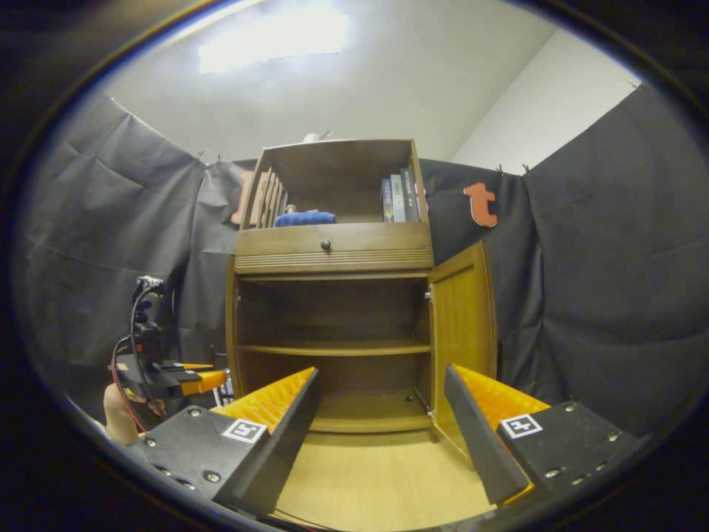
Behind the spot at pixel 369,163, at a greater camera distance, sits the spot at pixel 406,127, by 132.5 centimetres.
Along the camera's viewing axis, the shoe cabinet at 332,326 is 97.2 centimetres out.
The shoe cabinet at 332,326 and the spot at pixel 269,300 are 29.2 centimetres apart.
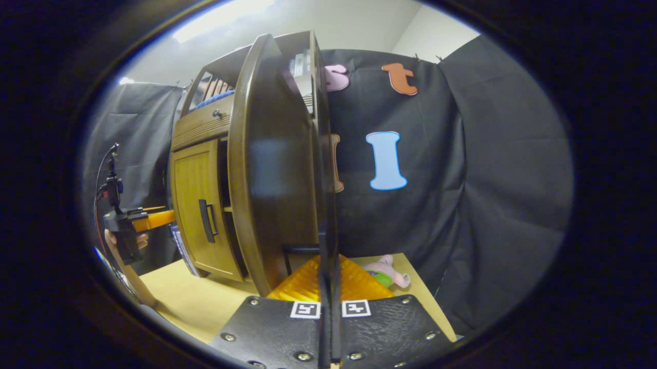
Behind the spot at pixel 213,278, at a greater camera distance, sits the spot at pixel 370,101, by 22.6 centimetres.
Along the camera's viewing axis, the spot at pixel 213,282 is 48.0 centimetres out.
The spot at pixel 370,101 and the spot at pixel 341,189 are 55.0 centimetres apart.
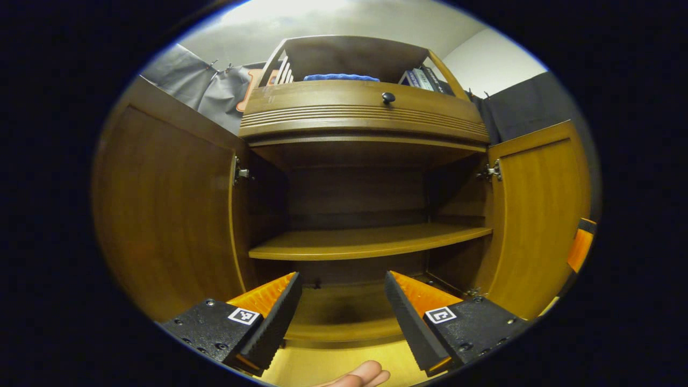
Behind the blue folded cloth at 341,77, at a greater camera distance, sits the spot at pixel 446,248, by 20.4 centimetres.
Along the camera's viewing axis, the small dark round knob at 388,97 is 25.4 centimetres out.
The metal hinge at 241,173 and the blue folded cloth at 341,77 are 31.1 centimetres apart.
